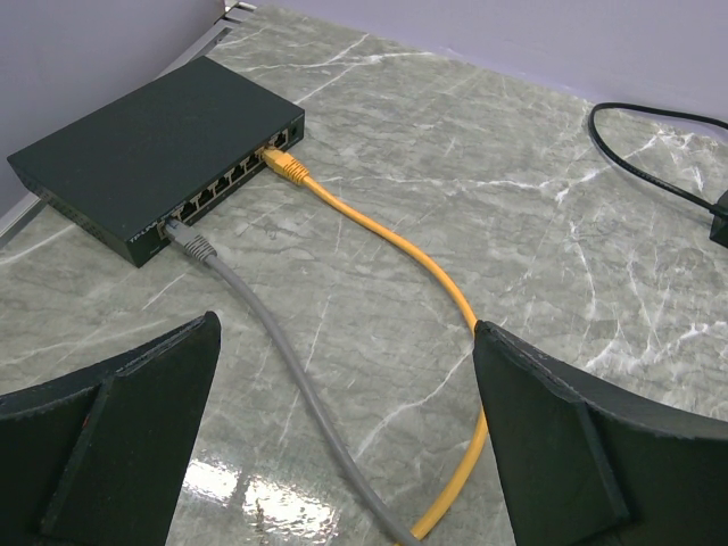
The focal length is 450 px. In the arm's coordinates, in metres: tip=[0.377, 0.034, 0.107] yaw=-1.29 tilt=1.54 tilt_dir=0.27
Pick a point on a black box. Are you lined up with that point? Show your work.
Black box: at (171, 148)
Where the gripper would land if lowered vertically: (323, 420)
Error right in the image ≈ -0.109 m
Error up in the image ≈ 0.159 m
Image right, in the arm's axes = (cos(yaw), sin(yaw)) = (cos(-1.29), sin(-1.29)) = (0.277, -0.961)
Image up, in the arm's axes = (-sin(yaw), cos(yaw)) = (0.961, 0.277)
Move = error right × image right + error up × image up = -0.109 × (0.277, -0.961) + 0.159 × (0.961, 0.277) = (0.123, 0.149) m
New position = tip + move = (0.377, 0.034) + (0.123, 0.149) = (0.500, 0.183) m
Length of the move = √(0.123² + 0.149²) = 0.193 m
Lined up (within 0.02 m)? 0.193 ≥ 0.02, so no
